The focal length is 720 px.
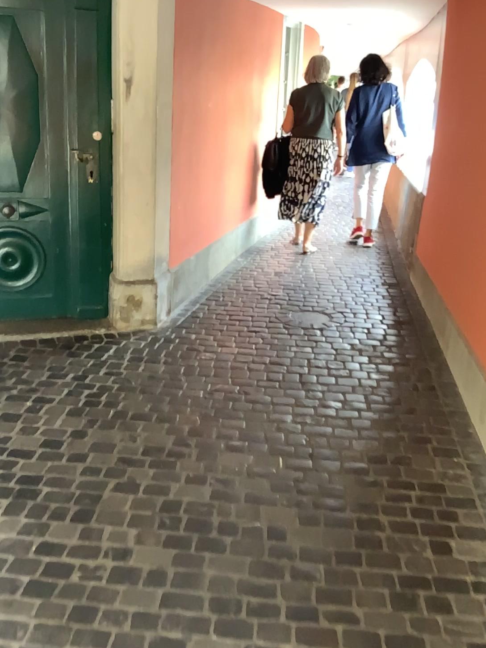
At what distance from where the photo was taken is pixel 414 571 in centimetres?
226

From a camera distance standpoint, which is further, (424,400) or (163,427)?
(424,400)

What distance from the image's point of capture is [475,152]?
3.61 metres

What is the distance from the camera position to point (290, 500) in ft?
8.57

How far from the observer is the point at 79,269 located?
13.7 ft

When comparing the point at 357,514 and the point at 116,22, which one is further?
the point at 116,22

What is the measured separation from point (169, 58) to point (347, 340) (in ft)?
6.11

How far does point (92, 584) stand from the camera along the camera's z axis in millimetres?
2160

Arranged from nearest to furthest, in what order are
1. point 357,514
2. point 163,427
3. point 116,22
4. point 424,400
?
point 357,514 < point 163,427 < point 424,400 < point 116,22

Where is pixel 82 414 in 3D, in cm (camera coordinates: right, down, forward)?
(-71, 40, 321)

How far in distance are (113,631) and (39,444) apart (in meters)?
1.11

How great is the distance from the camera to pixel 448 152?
4.20m

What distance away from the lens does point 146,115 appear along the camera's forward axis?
13.0 feet

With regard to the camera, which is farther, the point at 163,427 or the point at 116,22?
the point at 116,22

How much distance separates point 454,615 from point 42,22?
3343 mm

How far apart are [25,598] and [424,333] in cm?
290

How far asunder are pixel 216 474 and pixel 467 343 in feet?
4.86

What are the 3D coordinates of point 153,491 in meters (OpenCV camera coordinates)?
(-0.33, 0.61, 2.65)

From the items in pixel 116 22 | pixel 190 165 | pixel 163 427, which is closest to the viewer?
pixel 163 427

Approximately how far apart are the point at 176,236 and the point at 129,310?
0.57 m

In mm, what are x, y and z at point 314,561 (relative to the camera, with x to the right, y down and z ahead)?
(226, 755, 2295)

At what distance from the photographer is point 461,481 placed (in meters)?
2.77

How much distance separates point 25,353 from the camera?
384 centimetres
